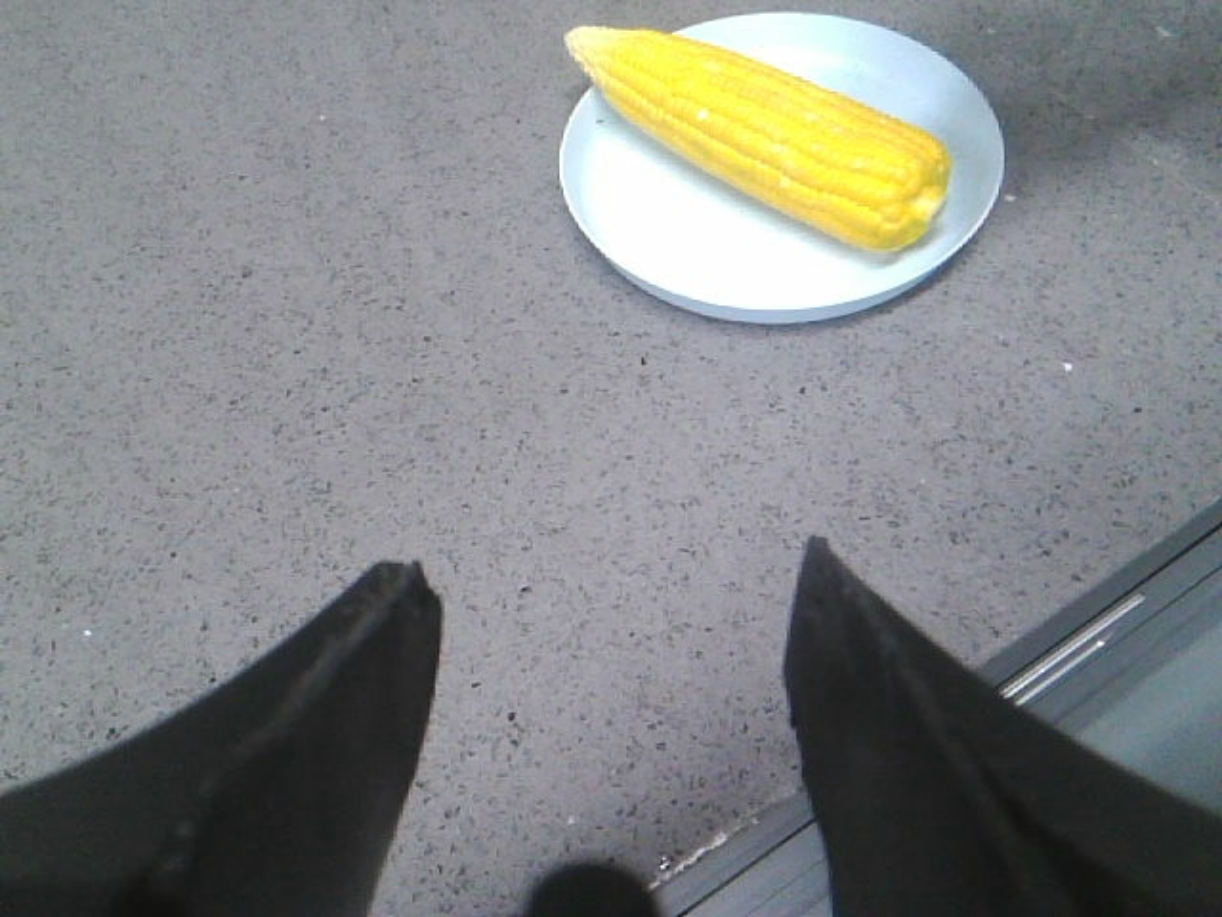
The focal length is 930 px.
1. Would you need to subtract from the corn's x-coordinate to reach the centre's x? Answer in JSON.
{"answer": "yes"}
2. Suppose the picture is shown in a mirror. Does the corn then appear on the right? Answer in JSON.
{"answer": "no"}
